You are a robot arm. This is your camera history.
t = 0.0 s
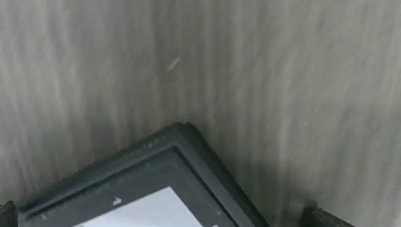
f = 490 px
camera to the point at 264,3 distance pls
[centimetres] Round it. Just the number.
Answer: 12
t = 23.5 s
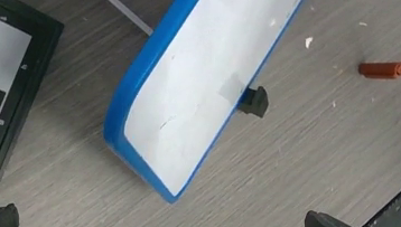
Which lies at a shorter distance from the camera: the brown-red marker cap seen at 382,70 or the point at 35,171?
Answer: point at 35,171
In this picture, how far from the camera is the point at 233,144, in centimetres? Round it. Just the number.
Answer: 39
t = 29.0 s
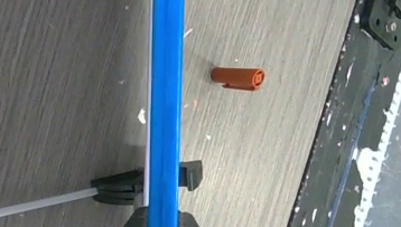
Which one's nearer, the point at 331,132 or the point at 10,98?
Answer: point at 10,98
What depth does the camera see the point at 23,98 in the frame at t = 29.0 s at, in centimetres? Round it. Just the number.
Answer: 26
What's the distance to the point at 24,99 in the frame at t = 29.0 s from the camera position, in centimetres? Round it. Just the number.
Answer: 26
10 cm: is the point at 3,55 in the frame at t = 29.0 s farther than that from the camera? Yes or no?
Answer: yes
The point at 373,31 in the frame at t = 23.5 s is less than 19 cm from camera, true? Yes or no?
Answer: no
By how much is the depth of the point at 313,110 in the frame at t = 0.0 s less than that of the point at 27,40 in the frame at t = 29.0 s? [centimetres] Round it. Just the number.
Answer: 13
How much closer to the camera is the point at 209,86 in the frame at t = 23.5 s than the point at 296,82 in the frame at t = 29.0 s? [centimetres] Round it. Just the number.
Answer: 18
